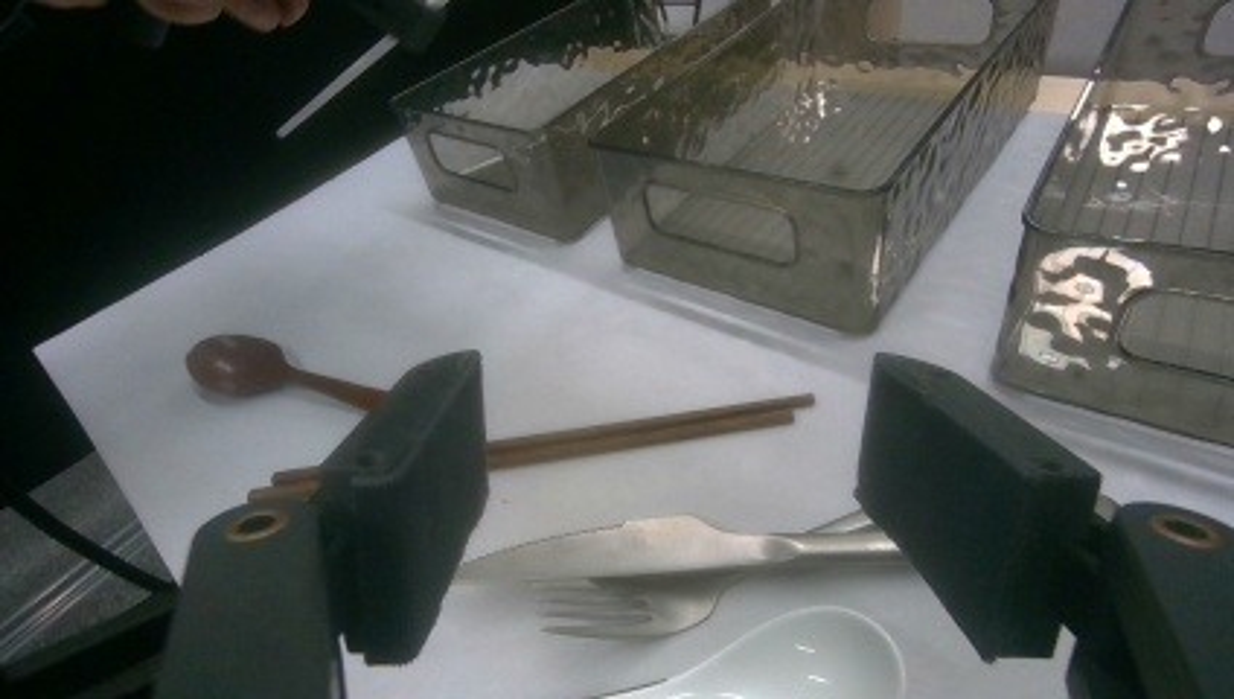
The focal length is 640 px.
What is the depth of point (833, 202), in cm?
24.7
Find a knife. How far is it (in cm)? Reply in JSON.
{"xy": [662, 546], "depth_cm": 21.9}
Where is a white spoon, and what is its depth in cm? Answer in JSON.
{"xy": [819, 653], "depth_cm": 18.5}
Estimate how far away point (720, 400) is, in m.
0.281
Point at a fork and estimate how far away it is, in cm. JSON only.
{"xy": [641, 604], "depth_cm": 21.6}
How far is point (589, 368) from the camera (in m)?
0.313
